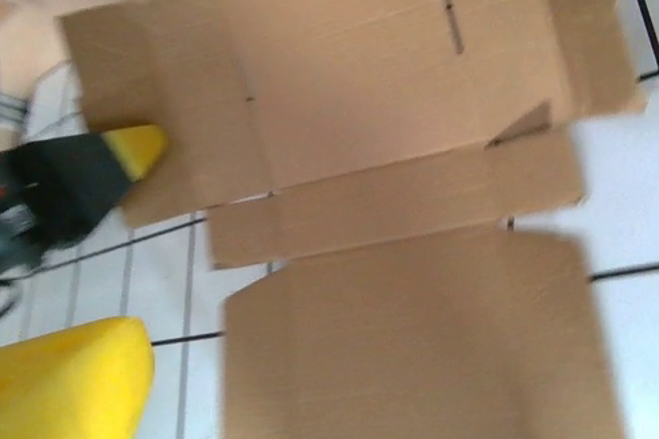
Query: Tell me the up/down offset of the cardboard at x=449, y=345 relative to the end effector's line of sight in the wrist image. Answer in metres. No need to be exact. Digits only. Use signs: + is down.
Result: 0.17
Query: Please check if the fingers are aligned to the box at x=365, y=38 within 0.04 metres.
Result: Yes.
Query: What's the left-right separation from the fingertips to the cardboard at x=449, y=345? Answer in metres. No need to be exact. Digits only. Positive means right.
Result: 0.03
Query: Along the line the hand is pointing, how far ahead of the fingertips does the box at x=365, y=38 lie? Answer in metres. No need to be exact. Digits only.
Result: 0.26
